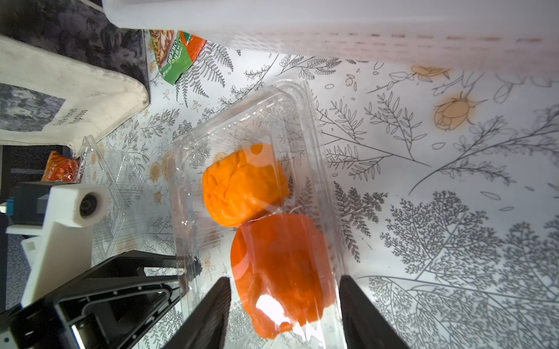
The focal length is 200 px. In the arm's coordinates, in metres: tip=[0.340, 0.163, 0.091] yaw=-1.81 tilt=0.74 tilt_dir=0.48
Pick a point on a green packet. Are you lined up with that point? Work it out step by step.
Green packet: pixel (177, 47)
Going straight down, the gripper lands at: (303, 270)
Gap right in the picture: about -0.206 m
Gap up in the picture: about 0.225 m
Picture right, in the arm's axes = (cos(yaw), sin(yaw)) = (cos(-1.81), sin(-1.81)) = (-0.237, -0.972)
Picture up, in the arm's axes = (-sin(yaw), cos(yaw)) = (0.972, -0.237)
Move = gap right * picture right + gap up * picture up = -0.206 * (-0.237, -0.972) + 0.225 * (0.972, -0.237) = (0.268, 0.147) m
Goal = tip + move = (0.340, 0.163) + (0.268, 0.147) = (0.608, 0.310) m
Distance to move = sqrt(0.268^2 + 0.147^2) = 0.306 m
Lined up (within 0.02 m)? 0.306 >= 0.02, so no
